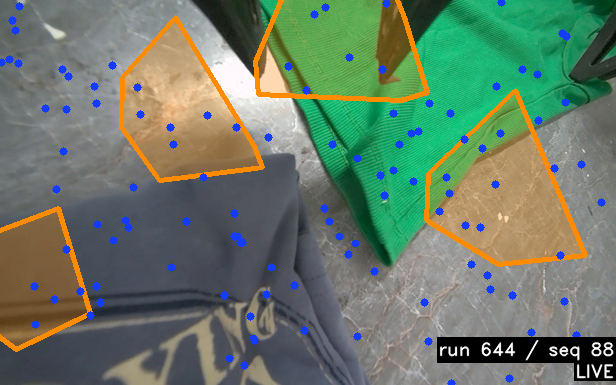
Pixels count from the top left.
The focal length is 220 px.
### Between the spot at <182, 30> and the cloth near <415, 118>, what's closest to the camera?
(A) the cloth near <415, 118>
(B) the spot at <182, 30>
(B)

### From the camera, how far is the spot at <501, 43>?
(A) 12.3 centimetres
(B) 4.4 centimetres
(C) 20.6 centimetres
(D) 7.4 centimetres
(C)

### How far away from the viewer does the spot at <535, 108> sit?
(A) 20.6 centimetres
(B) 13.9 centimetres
(A)

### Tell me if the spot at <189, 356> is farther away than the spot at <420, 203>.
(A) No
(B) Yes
(A)

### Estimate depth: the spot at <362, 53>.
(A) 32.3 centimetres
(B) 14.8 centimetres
(B)

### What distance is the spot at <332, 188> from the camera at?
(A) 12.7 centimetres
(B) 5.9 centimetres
(A)

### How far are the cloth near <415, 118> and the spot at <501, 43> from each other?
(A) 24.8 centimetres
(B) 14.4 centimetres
(B)

